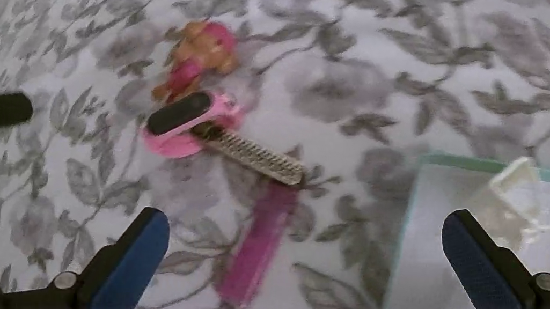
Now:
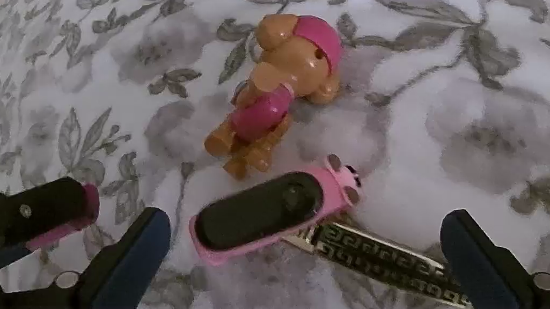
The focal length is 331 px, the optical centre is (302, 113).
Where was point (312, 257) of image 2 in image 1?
[211, 159]
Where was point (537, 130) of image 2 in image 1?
[364, 85]
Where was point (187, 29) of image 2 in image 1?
[145, 33]
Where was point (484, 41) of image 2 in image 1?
[331, 32]
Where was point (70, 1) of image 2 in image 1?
[56, 14]
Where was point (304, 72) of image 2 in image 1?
[211, 53]
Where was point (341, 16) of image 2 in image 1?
[242, 23]
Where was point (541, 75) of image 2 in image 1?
[375, 51]
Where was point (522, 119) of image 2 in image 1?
[352, 78]
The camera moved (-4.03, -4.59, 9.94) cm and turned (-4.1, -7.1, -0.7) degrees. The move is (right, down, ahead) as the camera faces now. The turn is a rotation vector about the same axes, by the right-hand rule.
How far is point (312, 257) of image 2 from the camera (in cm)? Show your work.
In image 1: (211, 159)
Lens distortion: too large to triangulate
Depth by eye ≈ 13.6 cm
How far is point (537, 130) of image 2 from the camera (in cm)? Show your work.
In image 1: (364, 85)
Lens distortion: too large to triangulate
Depth by eye ≈ 13.4 cm
